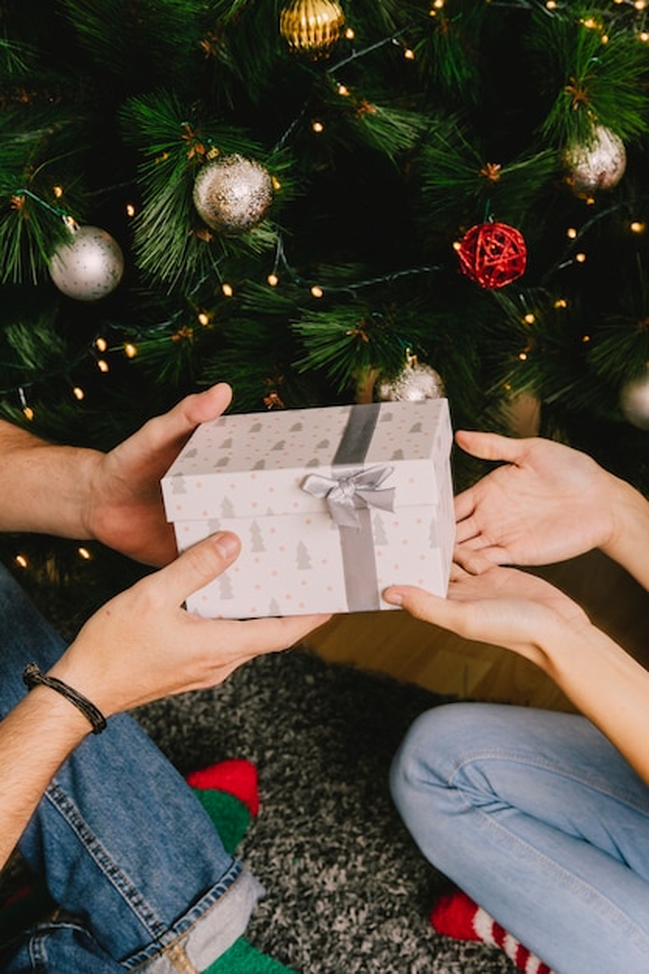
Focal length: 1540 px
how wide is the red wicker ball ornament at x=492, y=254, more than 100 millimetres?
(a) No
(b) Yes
a
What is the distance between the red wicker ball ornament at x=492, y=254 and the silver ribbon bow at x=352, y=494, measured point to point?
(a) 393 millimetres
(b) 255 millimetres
b
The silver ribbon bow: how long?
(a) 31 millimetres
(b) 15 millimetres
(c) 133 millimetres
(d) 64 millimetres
d
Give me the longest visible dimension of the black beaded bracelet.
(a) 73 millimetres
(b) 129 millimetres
a
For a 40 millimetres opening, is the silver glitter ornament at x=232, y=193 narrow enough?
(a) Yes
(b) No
b
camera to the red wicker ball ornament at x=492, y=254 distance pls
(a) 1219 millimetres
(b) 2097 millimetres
a
